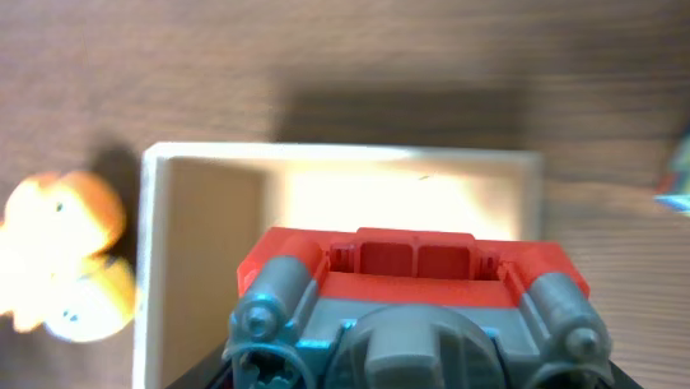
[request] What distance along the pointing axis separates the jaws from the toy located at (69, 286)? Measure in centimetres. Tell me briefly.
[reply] Looks like 16.6cm.
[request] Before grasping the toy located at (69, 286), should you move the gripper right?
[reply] no
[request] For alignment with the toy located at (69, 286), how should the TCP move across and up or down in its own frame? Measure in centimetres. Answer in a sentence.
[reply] Go 23.5cm to the left and 9.3cm down.
